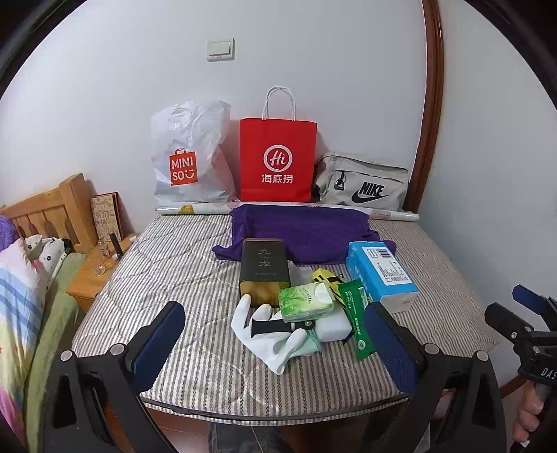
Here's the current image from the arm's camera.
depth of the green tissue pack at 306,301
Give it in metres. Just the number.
0.289

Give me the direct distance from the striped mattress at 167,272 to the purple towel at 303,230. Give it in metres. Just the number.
0.347

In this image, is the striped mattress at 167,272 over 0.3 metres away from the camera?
yes

